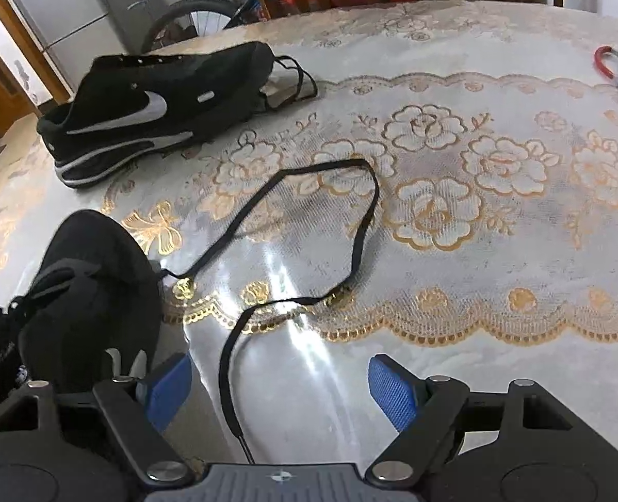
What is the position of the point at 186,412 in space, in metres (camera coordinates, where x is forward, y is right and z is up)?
(0.225, -0.078, -0.104)

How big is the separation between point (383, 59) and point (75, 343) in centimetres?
41.9

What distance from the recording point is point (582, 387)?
0.17 metres

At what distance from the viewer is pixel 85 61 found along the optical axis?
1.70m

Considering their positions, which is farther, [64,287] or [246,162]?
[246,162]

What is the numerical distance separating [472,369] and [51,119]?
1.560 ft

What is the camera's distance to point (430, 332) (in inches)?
8.68

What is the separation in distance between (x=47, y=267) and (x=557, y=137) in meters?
0.44

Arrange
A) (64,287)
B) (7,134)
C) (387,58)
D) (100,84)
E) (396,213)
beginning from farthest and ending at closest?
(7,134)
(387,58)
(100,84)
(396,213)
(64,287)

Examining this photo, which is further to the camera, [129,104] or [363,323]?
[129,104]

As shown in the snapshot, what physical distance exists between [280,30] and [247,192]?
14.10 inches

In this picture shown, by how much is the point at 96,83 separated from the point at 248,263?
0.25 meters

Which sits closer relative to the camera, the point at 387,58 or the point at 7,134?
the point at 387,58

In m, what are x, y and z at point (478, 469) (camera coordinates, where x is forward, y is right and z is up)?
(0.053, 0.029, -0.036)

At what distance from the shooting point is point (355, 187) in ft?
0.99

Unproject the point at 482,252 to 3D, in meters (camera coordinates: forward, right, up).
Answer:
(0.242, 0.117, 0.000)

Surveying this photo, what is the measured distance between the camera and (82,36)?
1.56 metres

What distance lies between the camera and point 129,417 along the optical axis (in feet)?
0.22

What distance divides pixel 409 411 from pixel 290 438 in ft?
0.42

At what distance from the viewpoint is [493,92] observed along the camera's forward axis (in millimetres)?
335

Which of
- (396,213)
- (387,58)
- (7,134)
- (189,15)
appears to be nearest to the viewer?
(396,213)

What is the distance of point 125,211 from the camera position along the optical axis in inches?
14.10

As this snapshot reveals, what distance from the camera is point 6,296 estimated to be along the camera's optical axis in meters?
0.34
